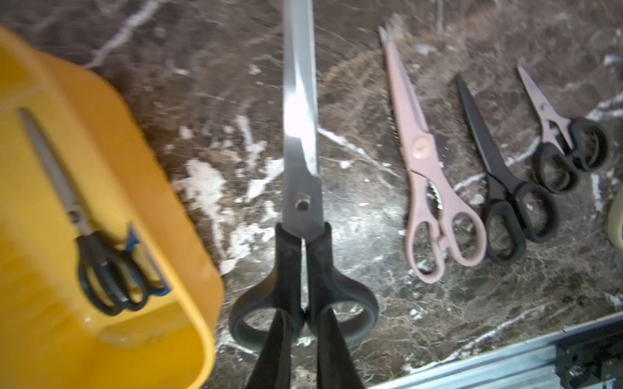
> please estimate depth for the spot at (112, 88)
It's roughly 16.1 cm from the lens.
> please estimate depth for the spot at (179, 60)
It's roughly 15.8 cm from the lens.
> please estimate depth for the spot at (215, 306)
It's roughly 18.1 cm from the lens.
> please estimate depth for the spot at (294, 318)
It's roughly 7.8 cm from the lens.
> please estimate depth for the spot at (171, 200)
It's roughly 17.5 cm from the lens.
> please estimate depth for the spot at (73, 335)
It's roughly 20.5 cm from the lens.
